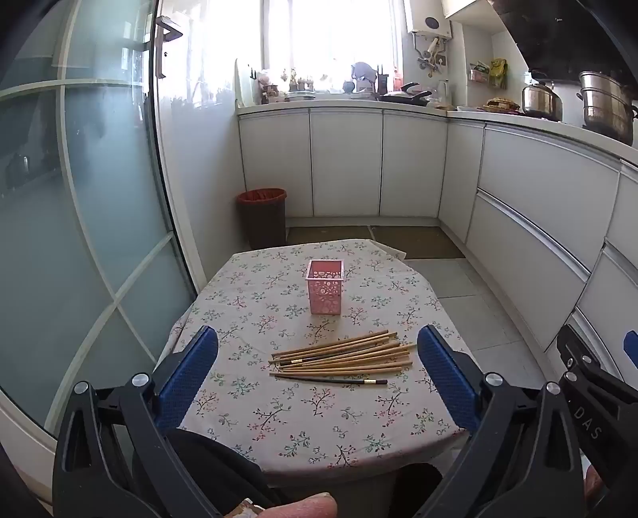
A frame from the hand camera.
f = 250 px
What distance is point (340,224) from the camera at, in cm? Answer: About 151.9 cm.
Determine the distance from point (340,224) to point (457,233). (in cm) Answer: ~71.2 cm
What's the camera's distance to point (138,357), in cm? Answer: About 34.0 cm.
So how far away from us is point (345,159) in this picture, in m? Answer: I'd estimate 1.287 m.
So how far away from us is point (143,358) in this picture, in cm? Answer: I'd say 35.5 cm.
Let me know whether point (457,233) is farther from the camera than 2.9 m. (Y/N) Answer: N
